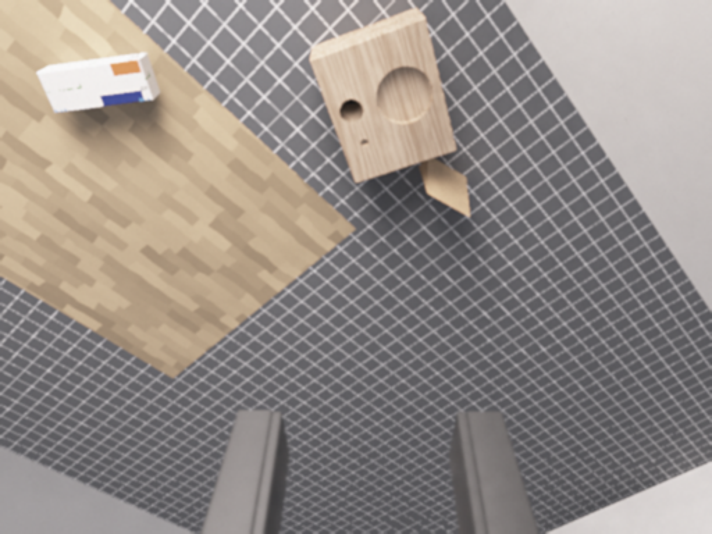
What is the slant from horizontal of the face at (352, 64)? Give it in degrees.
0 degrees

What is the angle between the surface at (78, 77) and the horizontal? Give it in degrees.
0 degrees

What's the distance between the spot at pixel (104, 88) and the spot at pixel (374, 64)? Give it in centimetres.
23 centimetres

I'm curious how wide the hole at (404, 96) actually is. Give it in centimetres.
5 centimetres

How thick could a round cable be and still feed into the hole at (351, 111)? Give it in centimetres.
2 centimetres

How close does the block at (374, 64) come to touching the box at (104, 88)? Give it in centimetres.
14 centimetres

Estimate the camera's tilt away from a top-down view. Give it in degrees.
35 degrees

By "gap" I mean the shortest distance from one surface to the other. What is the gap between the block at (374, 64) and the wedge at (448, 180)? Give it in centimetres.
2 centimetres

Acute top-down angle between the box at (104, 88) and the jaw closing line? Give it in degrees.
6 degrees

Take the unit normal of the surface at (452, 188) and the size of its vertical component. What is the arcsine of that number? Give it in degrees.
14 degrees

